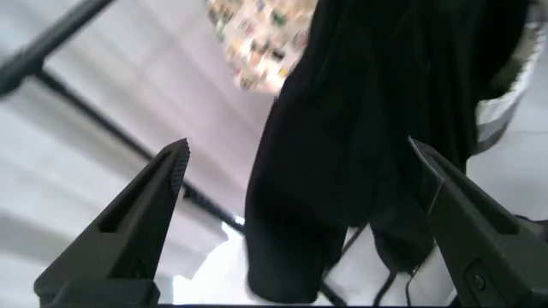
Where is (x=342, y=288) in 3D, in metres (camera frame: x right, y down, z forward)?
(0.283, 0.521, 1.094)

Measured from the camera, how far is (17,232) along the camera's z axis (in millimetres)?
937

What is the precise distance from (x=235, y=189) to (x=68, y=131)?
2.590ft

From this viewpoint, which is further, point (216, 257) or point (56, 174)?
point (216, 257)

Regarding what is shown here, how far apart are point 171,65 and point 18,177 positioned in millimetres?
605

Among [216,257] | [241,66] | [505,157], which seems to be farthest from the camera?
[216,257]

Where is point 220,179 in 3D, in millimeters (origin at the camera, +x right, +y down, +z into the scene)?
(-249, 106, 1370)

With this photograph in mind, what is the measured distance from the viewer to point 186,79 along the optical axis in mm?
1035

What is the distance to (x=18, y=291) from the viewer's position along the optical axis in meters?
1.027

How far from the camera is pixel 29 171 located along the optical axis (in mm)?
876

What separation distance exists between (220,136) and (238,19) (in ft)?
2.184

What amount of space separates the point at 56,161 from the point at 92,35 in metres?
0.431

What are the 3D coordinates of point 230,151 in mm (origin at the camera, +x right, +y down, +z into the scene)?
(-192, -32, 1325)

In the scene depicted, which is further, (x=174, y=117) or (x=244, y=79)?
(x=174, y=117)

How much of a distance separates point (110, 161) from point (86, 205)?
19.9 cm

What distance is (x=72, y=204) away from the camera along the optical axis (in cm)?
100.5

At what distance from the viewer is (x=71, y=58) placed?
31.38 inches

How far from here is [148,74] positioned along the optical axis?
948 millimetres

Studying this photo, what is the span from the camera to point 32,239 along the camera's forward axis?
97.4 centimetres

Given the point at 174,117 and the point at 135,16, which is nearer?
the point at 135,16

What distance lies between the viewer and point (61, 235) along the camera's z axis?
3.392ft

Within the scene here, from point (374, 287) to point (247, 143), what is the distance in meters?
0.824

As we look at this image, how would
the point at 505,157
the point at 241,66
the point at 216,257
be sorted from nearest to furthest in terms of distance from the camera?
the point at 241,66, the point at 505,157, the point at 216,257
